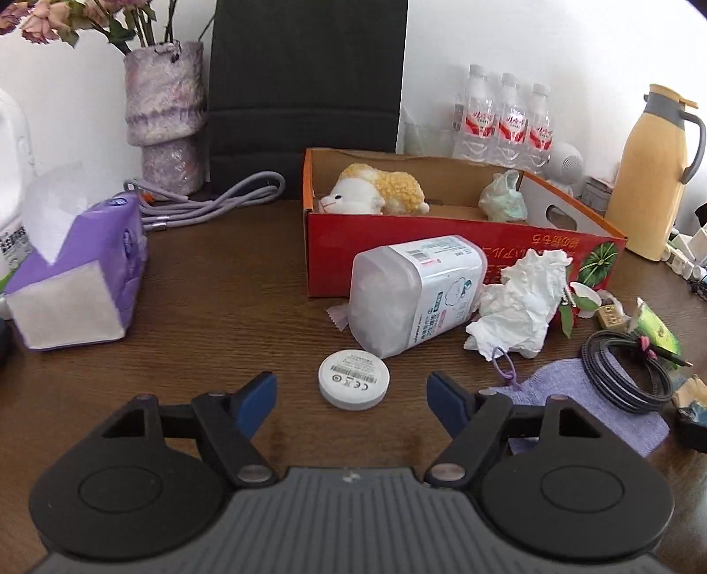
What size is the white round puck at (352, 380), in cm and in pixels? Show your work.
Physical size ≈ 4.1 cm
Edge pixels: (318, 380), (390, 380)
Size in the image = 390 - 318 = 72 px
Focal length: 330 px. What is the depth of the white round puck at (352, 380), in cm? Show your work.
Distance from the camera = focal length · physical size / size in the image = 330 · 4.1 / 72 = 18.8 cm
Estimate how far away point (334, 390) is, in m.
0.174
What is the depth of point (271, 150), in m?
0.397
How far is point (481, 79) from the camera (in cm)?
41.1
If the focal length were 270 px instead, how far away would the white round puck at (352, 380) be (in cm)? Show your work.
Distance from the camera = focal length · physical size / size in the image = 270 · 4.1 / 72 = 15.4 cm
